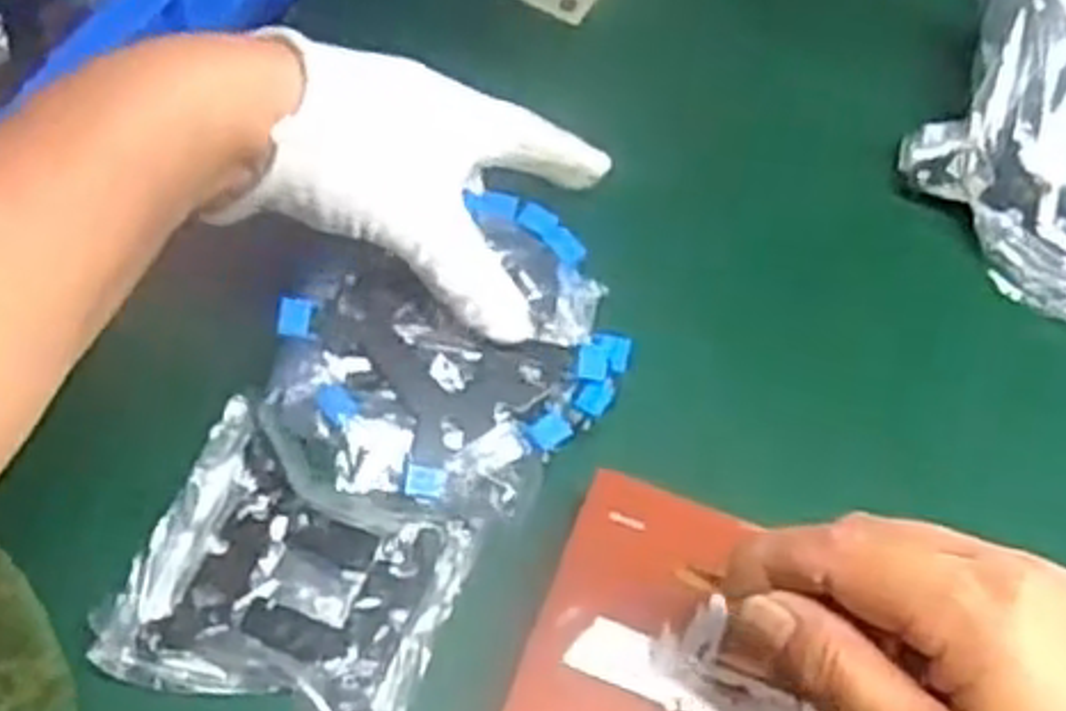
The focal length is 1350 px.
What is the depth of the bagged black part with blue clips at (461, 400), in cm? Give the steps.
Edge pixels: (274, 358), (630, 358)
Actual span ≈ 12.8 cm
Apparent span = 630 - 274 = 356 px
Depth = focal length · actual span / apparent span = 1350 · 12.8 / 356 = 48.5 cm
